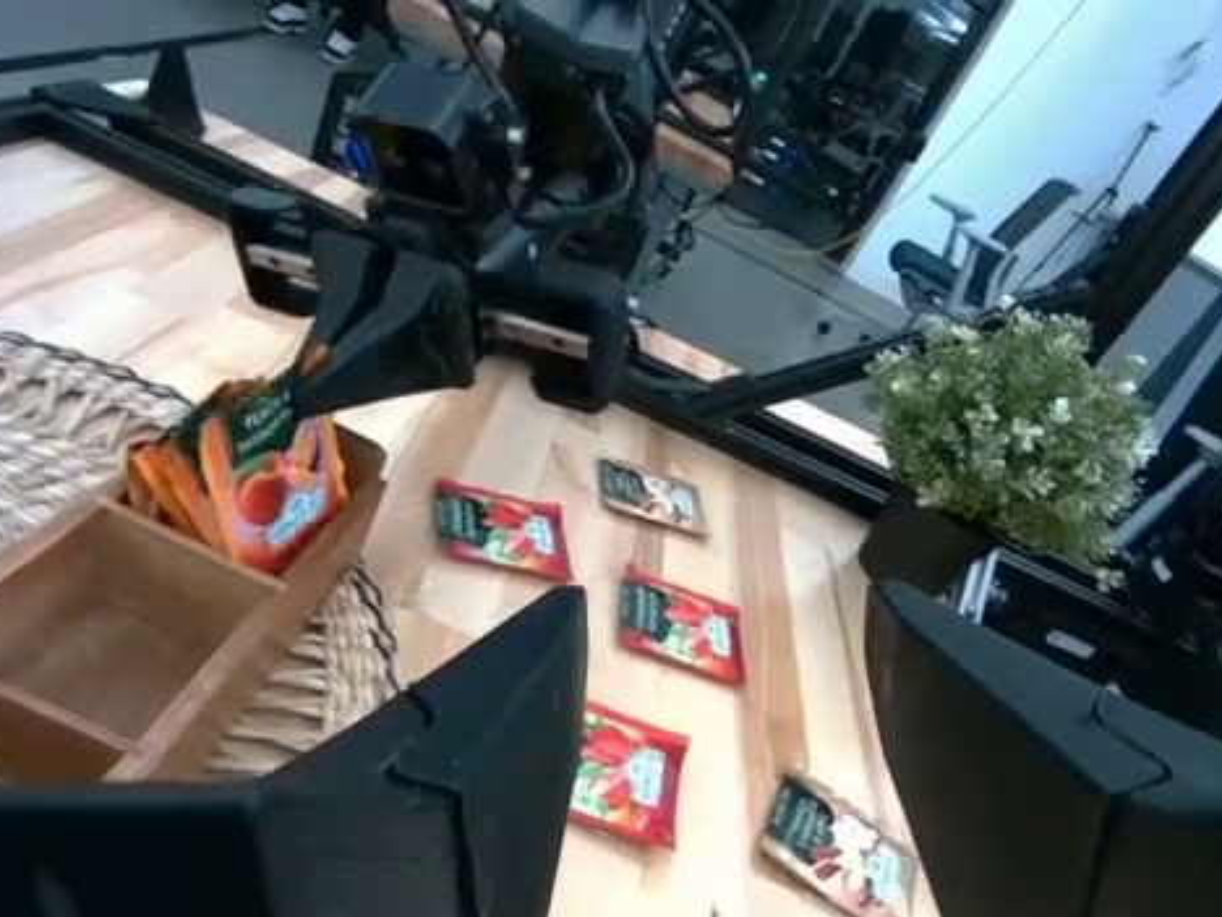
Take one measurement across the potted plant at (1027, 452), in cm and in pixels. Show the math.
Actual span ~ 16.0 cm
Endpoints: (887, 444), (1148, 459)
Span in the image = sqrt((1148 - 887)**2 + (459 - 444)**2) = 261 px
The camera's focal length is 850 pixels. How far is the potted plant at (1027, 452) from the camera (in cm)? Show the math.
Distance from the camera = focal length * actual span / span in the image = 850 * 16.0 / 261 = 52.1 cm
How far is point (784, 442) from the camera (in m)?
0.716
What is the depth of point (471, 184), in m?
0.344
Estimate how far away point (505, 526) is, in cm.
47.2
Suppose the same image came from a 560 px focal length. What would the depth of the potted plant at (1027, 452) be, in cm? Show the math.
Distance from the camera = focal length * actual span / span in the image = 560 * 16.0 / 261 = 34.3 cm
